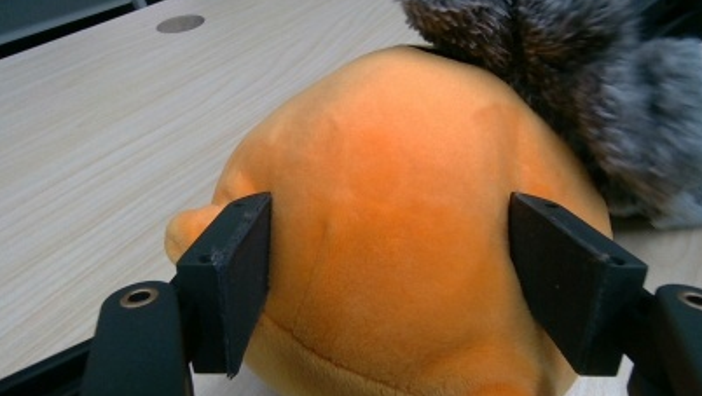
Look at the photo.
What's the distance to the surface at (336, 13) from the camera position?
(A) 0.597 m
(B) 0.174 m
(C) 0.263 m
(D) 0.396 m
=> D
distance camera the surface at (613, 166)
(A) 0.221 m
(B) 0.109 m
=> B
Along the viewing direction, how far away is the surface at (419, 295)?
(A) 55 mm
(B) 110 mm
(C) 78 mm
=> C
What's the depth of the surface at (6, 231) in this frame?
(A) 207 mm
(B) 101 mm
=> A
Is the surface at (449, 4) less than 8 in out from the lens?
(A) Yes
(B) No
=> A
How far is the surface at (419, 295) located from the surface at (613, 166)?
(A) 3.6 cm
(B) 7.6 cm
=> B
